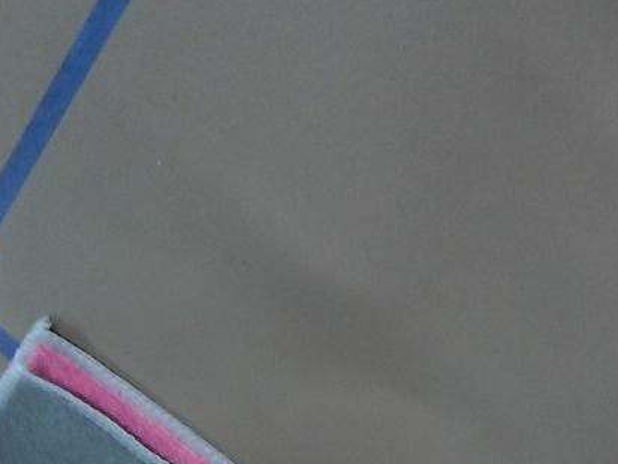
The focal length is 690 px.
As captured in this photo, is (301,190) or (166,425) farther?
(166,425)

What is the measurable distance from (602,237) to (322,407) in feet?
0.386

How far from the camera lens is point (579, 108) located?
209 mm

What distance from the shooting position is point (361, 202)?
0.236 metres

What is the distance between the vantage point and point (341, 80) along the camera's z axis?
0.227 meters

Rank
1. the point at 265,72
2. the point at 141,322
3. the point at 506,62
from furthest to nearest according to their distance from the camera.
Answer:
the point at 141,322 → the point at 265,72 → the point at 506,62

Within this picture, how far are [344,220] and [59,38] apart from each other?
122 mm

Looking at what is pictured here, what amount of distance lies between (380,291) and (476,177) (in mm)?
52

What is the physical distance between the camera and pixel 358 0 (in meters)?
0.219

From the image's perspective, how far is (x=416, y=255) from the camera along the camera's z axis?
23.6 cm

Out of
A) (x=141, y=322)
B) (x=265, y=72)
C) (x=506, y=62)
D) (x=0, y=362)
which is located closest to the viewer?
(x=506, y=62)

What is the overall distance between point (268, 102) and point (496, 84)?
0.250ft

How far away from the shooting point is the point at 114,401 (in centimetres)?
28.3

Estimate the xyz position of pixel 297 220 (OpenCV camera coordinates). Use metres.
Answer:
(-0.004, -0.004, 0.244)

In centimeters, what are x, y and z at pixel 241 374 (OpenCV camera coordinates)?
(-2.5, 5.4, 26.6)

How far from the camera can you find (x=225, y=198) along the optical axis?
0.249 meters

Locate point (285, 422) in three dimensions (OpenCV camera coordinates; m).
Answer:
(-0.009, 0.073, 0.266)

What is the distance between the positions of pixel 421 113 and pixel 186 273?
0.106 metres

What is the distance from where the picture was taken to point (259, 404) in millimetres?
267

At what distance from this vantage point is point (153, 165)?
254 millimetres

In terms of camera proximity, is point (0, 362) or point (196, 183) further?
point (0, 362)

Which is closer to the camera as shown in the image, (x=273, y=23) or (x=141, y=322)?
(x=273, y=23)

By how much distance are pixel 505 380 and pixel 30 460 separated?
0.201 meters
